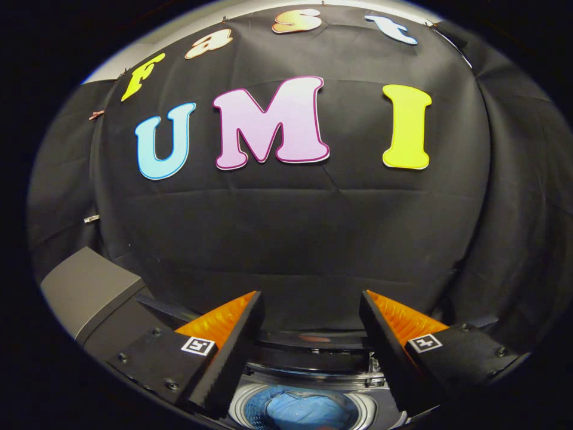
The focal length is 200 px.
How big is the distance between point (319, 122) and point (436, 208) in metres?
0.507

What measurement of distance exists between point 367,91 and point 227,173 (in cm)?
53.7

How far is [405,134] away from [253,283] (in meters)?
0.818

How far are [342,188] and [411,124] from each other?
339mm

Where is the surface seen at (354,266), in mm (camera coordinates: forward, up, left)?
(641, -208, -237)

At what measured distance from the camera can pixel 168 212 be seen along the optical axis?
0.686 metres

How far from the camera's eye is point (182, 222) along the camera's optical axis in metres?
0.688

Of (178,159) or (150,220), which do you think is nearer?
(178,159)

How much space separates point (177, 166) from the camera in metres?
0.620

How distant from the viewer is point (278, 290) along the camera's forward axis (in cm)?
72.5

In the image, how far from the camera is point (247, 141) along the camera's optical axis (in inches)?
22.09

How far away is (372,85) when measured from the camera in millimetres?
437

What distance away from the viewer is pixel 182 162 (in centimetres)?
61.2

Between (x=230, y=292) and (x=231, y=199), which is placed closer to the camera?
(x=231, y=199)

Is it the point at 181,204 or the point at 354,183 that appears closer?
the point at 354,183

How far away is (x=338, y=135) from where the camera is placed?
1.687 feet

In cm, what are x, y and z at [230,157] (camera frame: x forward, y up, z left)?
(58.6, 20.8, 18.4)
